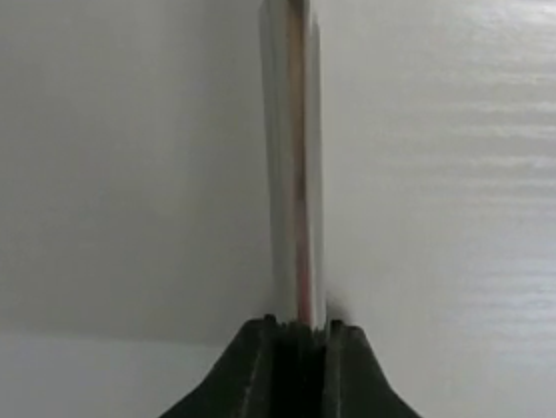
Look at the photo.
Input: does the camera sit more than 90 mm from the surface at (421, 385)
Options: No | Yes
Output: Yes
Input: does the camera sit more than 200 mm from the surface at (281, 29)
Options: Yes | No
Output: No
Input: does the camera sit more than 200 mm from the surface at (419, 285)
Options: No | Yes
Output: No
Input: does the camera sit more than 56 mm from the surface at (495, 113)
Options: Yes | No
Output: Yes
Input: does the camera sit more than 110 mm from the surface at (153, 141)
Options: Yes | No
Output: Yes
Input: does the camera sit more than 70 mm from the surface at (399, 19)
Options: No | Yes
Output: Yes
